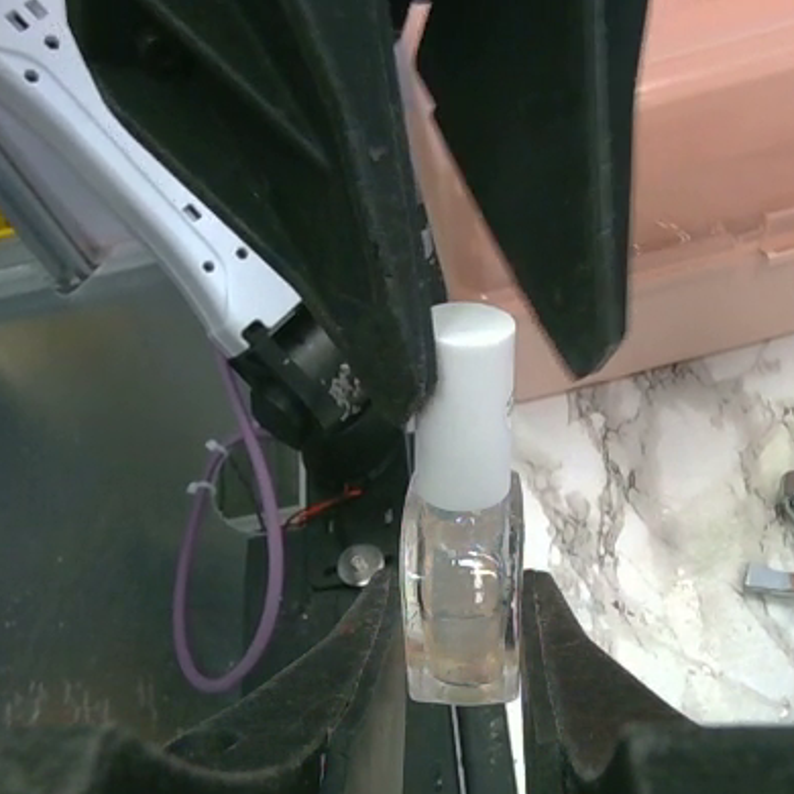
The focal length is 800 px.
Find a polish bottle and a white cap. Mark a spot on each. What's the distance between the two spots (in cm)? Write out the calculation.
Polish bottle: pixel (461, 540), depth ≈ 13.0 cm
White cap: pixel (465, 428), depth ≈ 12.4 cm
Gap across the image ≈ 1.8 cm
Depth gap = 13.0 − 12.4 = 0.6 cm
Straight-line distance = √(gap across the image² + depth gap²) = √(1.8² + 0.6²) = 1.9 cm
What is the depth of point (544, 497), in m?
0.516
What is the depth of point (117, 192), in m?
0.387
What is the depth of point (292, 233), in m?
0.124
